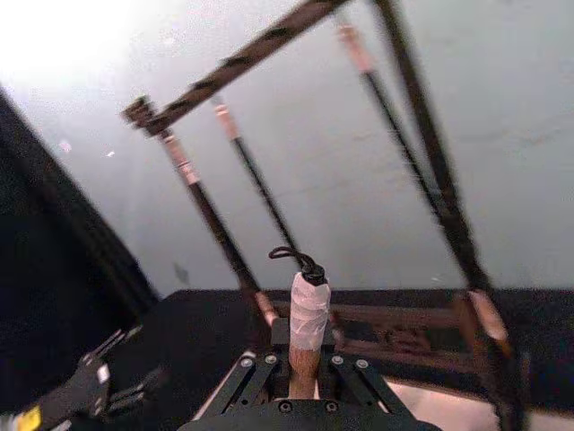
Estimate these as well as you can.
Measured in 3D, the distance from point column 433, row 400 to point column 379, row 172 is 0.244 metres.
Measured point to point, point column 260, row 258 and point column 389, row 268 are 0.251 metres apart.
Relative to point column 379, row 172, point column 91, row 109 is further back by 0.287 metres.
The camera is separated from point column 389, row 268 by 0.495 metres.
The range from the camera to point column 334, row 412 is 0.097 metres.
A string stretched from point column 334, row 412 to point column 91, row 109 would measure 0.782 metres.
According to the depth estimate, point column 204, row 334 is 0.653 metres from the camera.
